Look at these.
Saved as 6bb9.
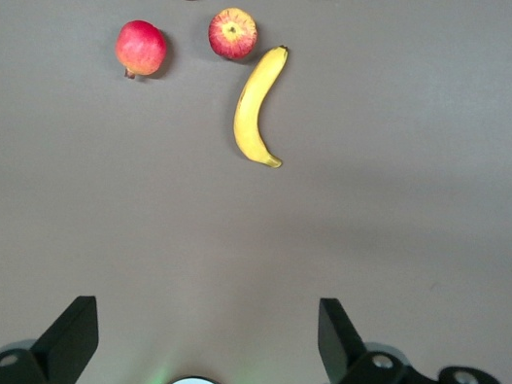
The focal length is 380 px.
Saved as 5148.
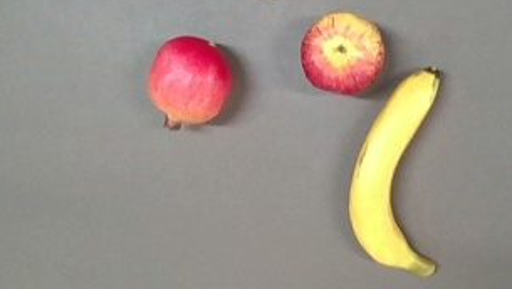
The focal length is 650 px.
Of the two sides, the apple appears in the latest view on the right.
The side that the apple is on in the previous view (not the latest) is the left.
